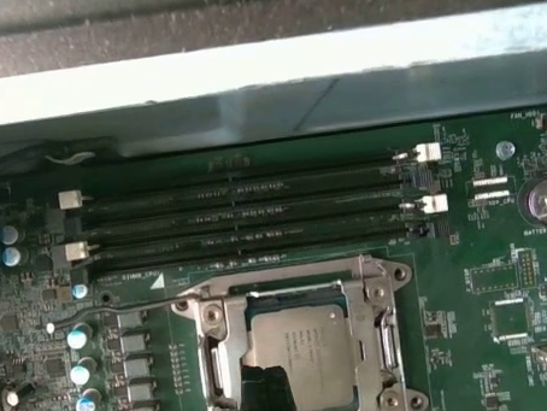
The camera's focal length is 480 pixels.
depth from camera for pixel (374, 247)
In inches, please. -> 8.2 inches
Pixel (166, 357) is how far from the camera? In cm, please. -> 20.2 centimeters
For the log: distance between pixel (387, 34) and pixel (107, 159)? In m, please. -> 0.166 meters
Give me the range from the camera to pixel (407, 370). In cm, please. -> 21.0 centimeters
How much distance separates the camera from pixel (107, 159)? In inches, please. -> 7.8 inches
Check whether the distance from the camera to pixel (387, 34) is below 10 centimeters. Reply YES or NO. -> YES
